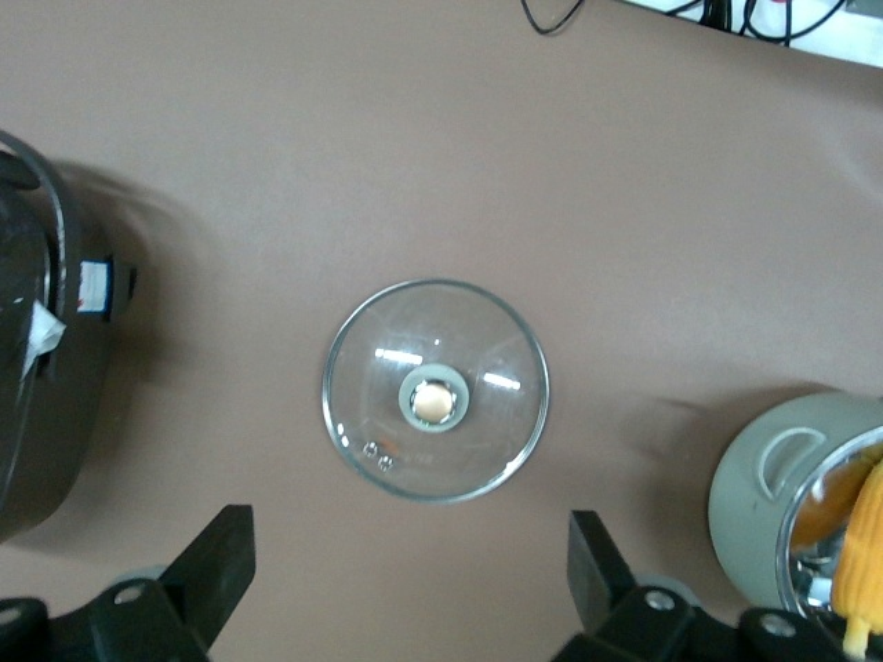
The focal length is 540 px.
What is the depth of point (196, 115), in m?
0.557
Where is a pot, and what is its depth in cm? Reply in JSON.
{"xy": [773, 483], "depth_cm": 47.1}
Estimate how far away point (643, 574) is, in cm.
58.7
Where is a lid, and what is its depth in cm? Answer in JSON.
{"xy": [436, 390], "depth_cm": 53.0}
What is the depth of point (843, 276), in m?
0.572
